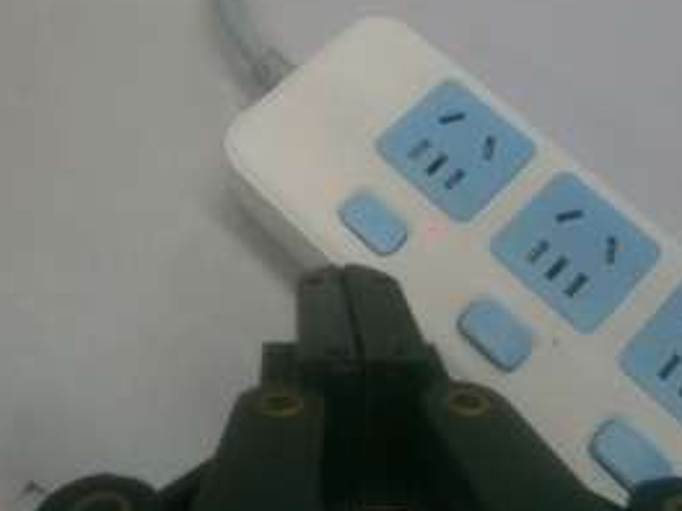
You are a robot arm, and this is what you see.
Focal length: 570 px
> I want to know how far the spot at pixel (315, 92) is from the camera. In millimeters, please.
166
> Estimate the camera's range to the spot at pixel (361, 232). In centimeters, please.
15.2
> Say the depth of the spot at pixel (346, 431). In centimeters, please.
8.1
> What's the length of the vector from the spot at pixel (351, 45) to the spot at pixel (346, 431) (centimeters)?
12.8
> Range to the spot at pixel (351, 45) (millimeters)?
173
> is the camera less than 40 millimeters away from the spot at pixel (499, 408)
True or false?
False
